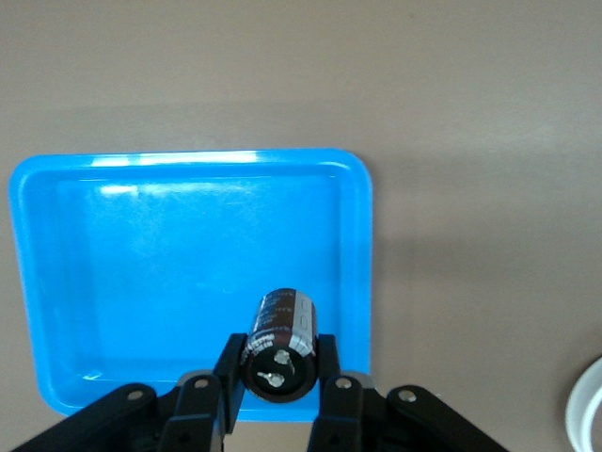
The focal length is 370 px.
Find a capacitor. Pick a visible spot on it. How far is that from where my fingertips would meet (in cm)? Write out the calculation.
Where the fingertips would meet: at (281, 368), depth ≈ 16.4 cm
Capacitor: at (278, 364), depth ≈ 13.1 cm
Forward = object depth − fingertip depth = 13.1 − 16.4 = -3.3 cm
Right of the fingertips ≈ 0.1 cm
Down from the fingertips ≈ -1.4 cm
Straight-line distance = √(forward² + right² + down²) = √((-3.3)² + 0.1² + (-1.4)²) = 3.6 cm
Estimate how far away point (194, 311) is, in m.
0.372
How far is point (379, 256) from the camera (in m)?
0.356
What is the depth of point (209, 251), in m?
0.360
